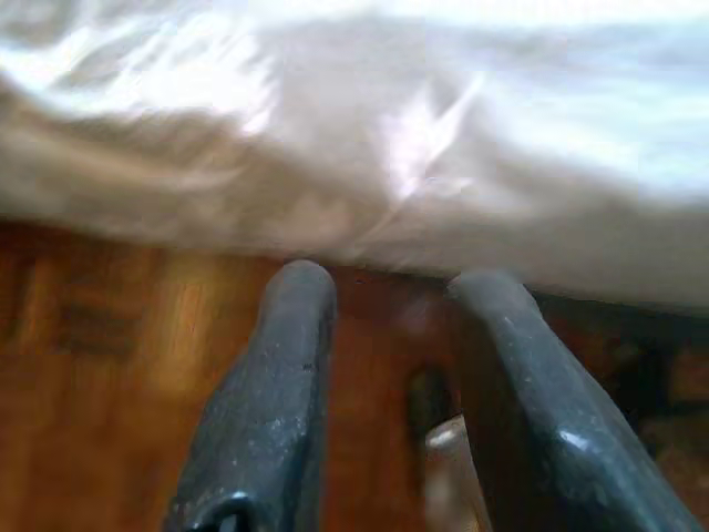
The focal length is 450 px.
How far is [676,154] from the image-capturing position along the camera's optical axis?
0.669 ft

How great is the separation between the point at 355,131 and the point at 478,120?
0.191 feet

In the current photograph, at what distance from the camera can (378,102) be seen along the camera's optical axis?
21.3cm

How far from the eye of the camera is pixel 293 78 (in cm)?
21.4

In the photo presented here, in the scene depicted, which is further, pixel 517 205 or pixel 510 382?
pixel 517 205

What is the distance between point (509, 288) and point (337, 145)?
15.2 centimetres

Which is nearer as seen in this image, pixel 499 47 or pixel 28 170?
pixel 499 47

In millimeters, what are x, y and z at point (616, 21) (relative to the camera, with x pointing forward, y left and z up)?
(204, -121, 111)

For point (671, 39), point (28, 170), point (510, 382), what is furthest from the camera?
point (28, 170)

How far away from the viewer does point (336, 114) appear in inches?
8.46

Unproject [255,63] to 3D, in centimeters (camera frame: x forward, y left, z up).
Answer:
(21.5, 4.7, 9.6)

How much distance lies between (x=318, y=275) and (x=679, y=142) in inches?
7.87

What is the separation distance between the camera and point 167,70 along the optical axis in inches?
8.58

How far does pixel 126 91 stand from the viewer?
22.0 centimetres

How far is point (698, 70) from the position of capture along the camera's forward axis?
0.668ft

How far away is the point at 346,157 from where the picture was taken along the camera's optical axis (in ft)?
0.72

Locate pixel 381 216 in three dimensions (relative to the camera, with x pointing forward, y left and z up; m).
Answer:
(0.230, -0.014, 0.024)

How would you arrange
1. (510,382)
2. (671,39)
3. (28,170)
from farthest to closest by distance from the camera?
(28,170)
(671,39)
(510,382)

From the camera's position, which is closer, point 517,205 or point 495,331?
point 495,331

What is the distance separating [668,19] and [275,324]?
9.37 inches

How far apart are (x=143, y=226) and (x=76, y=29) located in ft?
0.35

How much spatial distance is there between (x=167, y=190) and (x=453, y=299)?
0.20 m

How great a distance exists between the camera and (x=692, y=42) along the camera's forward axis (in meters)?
0.20
